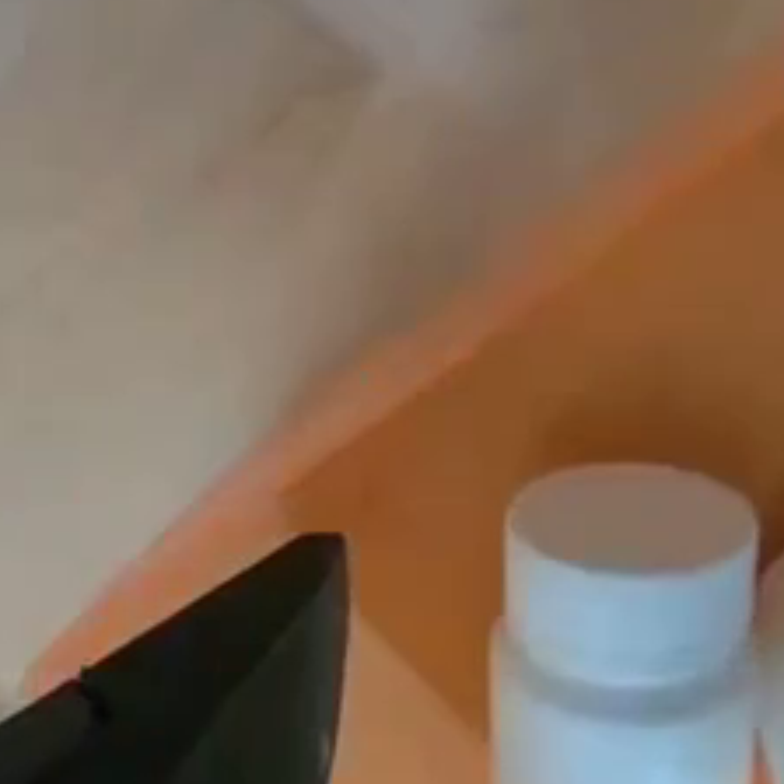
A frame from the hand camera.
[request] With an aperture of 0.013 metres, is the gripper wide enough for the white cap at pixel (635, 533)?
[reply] no
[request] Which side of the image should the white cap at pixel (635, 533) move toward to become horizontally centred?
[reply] left
